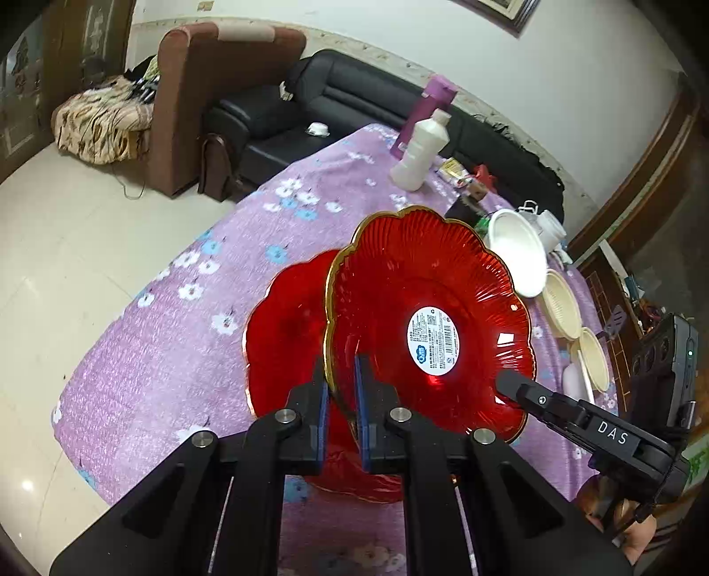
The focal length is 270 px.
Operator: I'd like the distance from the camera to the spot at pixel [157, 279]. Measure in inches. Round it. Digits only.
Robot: 8
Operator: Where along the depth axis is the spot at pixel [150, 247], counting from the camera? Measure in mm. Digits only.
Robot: 1038
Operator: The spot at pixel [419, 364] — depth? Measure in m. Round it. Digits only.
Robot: 0.15
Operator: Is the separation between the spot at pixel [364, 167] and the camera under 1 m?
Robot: Yes
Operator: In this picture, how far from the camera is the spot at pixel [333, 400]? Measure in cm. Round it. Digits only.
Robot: 11
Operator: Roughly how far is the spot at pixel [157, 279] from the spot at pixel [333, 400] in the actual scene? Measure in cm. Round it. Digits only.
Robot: 20
